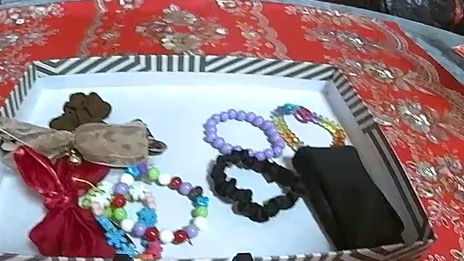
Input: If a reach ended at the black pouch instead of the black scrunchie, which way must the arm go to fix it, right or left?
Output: Left.
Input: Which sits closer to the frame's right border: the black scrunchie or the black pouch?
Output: The black pouch.
